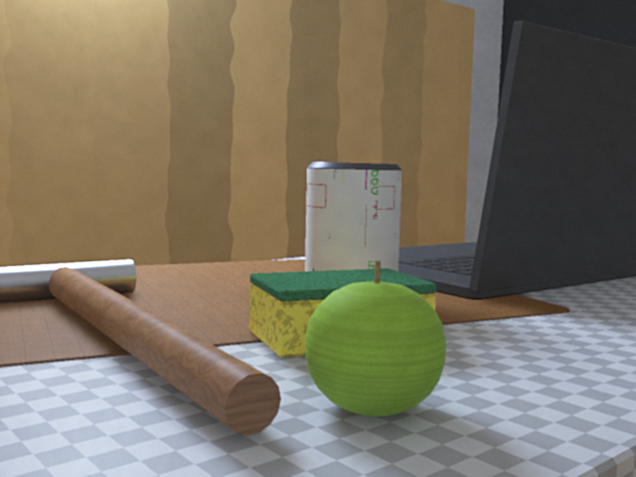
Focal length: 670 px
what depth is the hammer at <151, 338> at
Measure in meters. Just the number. 0.328
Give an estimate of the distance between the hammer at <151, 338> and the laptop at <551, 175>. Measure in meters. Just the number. 0.381
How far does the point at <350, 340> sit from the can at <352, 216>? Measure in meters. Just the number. 0.229
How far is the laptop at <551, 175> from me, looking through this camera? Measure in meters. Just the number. 0.567
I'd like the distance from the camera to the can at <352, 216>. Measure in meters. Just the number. 0.492
